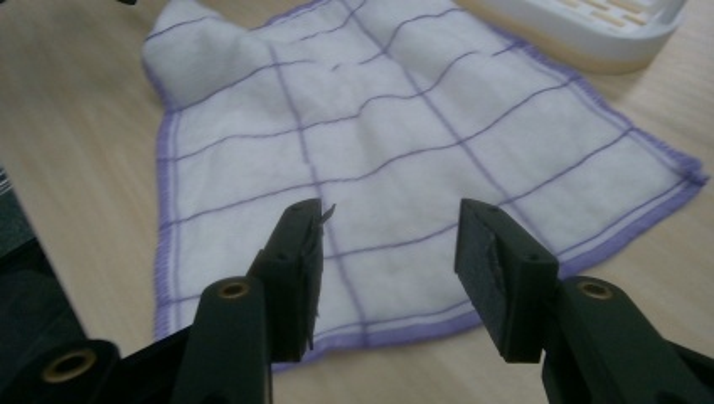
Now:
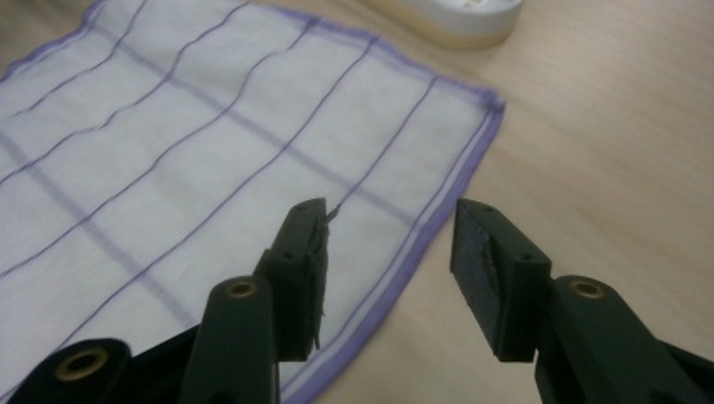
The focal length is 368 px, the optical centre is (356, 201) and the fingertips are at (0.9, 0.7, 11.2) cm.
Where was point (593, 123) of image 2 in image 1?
out of view
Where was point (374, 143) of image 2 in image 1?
[545, 169]
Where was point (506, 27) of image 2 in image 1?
[653, 51]
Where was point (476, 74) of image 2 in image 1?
[622, 97]
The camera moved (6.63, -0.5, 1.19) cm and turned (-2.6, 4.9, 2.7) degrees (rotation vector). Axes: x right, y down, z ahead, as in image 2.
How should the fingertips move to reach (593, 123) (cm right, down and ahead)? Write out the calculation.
In image 1: out of view, so can't triangulate
Estimated depth ≈ 19.5 cm
Right of the camera ≈ 12.7 cm
Down from the camera ≈ -4.2 cm
Offset = (right, down, depth) − fingertips = (12.7, -4.2, 19.5) − (0.9, 0.7, 11.2) = (11.8, -4.9, 8.3) cm
If I closed now, would that point be between the fingertips? no
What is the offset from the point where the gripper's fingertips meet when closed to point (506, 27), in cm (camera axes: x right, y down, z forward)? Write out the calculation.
In image 1: (653, 51)
Lens distortion: small
Corrected for the turn = (653, 51) rotated by (2.6, -4.9, -2.7) degrees = (602, 28)
Disparity in x = 602 − 506 = 96 px
Pixels from centre = 602 − 356 = 246 px
Depth = (focal length × move right − pixels from centre × move ahead) ÷ disparity = (368 × 6.63 − 246 × 1.19) ÷ 96 = (2439.84 − 292.74) ÷ 96 = 2147.1 ÷ 96 = 22.4 cm
Right of the camera = (x − centre x) × depth ÷ focal length = (506 − 356) × 22.4 ÷ 368 = 9.1 cm
Down from the camera = (y − centre y) × depth ÷ focal length = (27 − 201) × 22.4 ÷ 368 = -10.6 cm
Offset = (right, down, depth) − fingertips = (9.1, -10.6, 22.4) − (0.9, 0.7, 11.2) = (8.2, -11.3, 11.2) cm
If I closed now, would that point be between the fingertips? no
